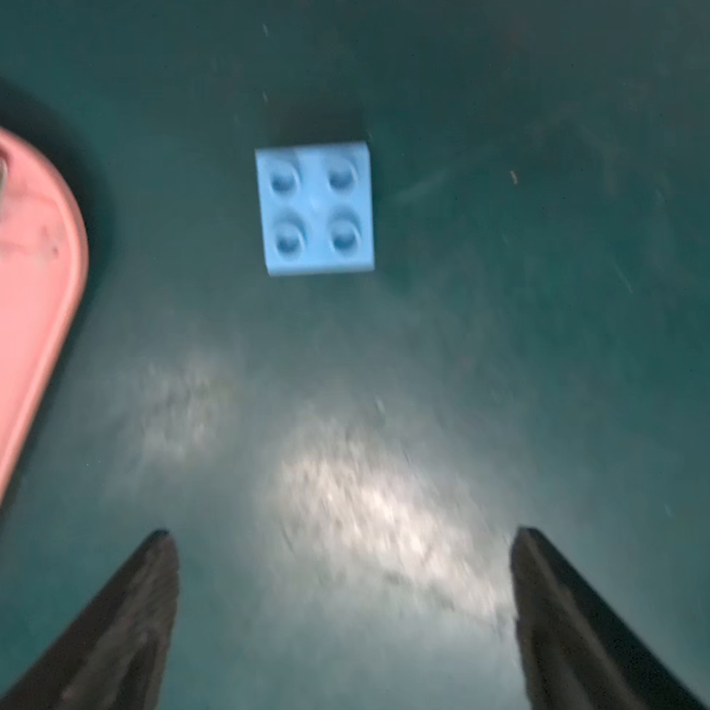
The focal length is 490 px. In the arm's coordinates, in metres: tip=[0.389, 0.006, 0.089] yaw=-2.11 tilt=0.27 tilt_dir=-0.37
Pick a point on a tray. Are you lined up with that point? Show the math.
Tray: pixel (5, 352)
Where the gripper would land: (354, 400)
Gap right in the image ≈ -0.120 m
Gap up in the image ≈ 0.017 m
Image right, in the arm's axes = (cos(yaw), sin(yaw)) = (cos(-2.11), sin(-2.11)) = (-0.513, -0.858)
Image up, in the arm's axes = (-sin(yaw), cos(yaw)) = (0.858, -0.513)
Move = gap right × image right + gap up × image up = -0.120 × (-0.513, -0.858) + 0.017 × (0.858, -0.513) = (0.076, 0.094) m
Goal = tip + move = (0.389, 0.006) + (0.076, 0.094) = (0.465, 0.100) m
Length of the move = √(0.076² + 0.094²) = 0.121 m
Lined up (within 0.02 m)? 0.121 ≥ 0.02, so no
